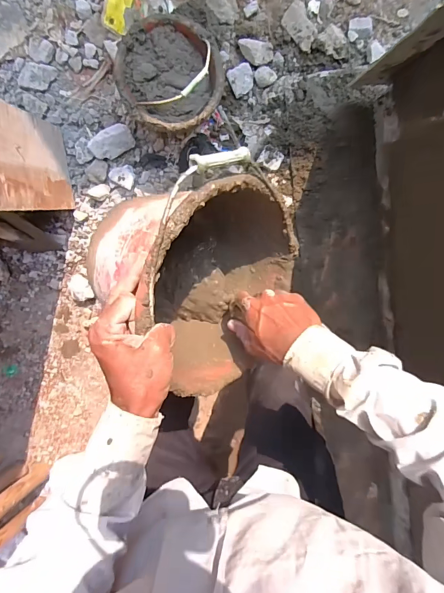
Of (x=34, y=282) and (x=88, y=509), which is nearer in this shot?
(x=88, y=509)

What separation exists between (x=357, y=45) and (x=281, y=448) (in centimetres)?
112.2

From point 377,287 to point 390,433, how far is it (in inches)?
37.22

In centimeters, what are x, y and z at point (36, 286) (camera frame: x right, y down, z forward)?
(-63.6, -3.5, 120.9)

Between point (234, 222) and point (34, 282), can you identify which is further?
point (34, 282)

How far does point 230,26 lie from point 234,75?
0.438 feet

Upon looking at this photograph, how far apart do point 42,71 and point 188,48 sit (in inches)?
18.83

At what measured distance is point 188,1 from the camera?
1.02 m

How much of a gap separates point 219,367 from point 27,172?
0.72m

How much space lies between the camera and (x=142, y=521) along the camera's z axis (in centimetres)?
46.7

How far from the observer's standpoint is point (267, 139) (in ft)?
3.67

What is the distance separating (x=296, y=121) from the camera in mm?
1084

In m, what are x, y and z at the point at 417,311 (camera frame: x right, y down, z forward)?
(0.506, 0.039, 0.926)

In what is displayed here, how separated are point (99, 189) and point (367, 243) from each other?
89.6 centimetres

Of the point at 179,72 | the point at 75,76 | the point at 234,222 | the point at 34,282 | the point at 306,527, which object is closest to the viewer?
the point at 306,527

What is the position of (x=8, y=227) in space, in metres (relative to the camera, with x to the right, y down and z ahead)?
(-0.583, -0.188, 0.961)

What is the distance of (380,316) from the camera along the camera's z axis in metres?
1.22

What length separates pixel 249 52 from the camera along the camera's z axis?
104.6 cm

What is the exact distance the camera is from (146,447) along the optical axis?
35.0 centimetres

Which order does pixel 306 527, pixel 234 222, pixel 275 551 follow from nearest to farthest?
pixel 275 551
pixel 306 527
pixel 234 222

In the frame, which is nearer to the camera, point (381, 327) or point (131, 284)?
point (131, 284)

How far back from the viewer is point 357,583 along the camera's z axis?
254mm

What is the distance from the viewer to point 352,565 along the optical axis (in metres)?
0.27
